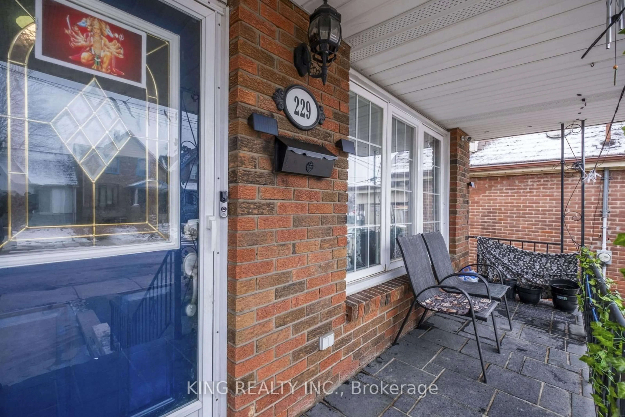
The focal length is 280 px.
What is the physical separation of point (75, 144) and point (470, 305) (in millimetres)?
2552

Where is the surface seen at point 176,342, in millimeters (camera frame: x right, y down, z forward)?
(-649, 640, 1318)

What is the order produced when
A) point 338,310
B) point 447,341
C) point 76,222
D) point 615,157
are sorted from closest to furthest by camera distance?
point 76,222
point 338,310
point 447,341
point 615,157

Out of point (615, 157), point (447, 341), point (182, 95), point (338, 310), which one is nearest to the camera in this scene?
point (182, 95)

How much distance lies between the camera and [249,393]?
1.42 m

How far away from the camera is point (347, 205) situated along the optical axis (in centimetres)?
203

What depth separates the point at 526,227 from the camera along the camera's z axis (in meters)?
5.94

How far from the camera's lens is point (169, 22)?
1.28 m

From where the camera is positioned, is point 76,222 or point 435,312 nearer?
point 76,222

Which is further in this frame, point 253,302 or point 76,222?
point 253,302

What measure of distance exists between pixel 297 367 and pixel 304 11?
83.4 inches

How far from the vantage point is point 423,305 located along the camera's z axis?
8.11 feet

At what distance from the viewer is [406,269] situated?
103 inches

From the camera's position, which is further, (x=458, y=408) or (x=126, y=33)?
(x=458, y=408)

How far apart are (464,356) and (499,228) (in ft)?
16.4

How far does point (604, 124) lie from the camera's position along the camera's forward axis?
4.42m

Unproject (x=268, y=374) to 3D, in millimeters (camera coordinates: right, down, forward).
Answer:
(-236, 892, 1487)

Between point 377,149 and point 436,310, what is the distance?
5.07ft

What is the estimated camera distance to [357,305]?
2.05 metres

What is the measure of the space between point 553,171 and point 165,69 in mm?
6996

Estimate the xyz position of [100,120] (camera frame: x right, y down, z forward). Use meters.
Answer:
(-0.85, -0.35, 1.11)

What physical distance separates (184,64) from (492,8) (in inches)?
68.3

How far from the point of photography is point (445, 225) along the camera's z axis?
4020 mm
